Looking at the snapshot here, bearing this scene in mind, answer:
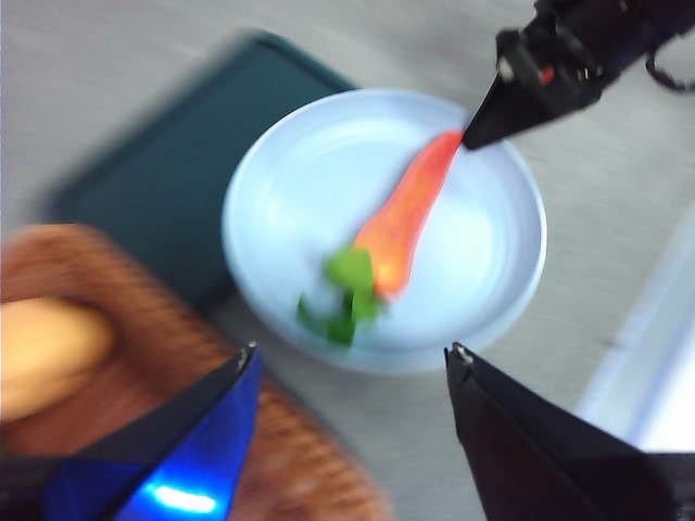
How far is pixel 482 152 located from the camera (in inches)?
14.44

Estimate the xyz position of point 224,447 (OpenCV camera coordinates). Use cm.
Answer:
(-2.7, 3.9, 10.2)

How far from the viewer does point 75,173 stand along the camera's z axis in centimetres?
41.2

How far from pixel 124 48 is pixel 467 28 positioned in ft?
1.089

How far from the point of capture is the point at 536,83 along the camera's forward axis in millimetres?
303

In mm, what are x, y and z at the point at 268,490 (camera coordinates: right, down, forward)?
(-53, 141, 305)

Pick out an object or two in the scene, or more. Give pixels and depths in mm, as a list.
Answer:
- dark tray (153, 185): 402 mm
- blue plate (316, 163): 375 mm
- yellow-brown potato (49, 342): 284 mm
- brown wicker basket (164, 327): 295 mm
- carrot (407, 212): 336 mm

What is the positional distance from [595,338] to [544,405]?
0.966 ft

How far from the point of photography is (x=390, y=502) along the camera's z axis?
308mm

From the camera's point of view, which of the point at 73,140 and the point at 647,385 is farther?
the point at 73,140

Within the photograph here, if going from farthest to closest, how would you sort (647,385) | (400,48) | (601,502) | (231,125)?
(400,48), (231,125), (647,385), (601,502)

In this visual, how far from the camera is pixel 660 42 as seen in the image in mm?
284

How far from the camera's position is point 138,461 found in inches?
2.94

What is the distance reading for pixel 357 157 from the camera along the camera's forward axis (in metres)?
0.376

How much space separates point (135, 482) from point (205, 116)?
1.336 feet

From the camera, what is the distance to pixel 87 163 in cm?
41.6

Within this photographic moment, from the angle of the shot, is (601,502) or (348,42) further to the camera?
(348,42)

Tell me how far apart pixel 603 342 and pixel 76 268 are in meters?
0.362
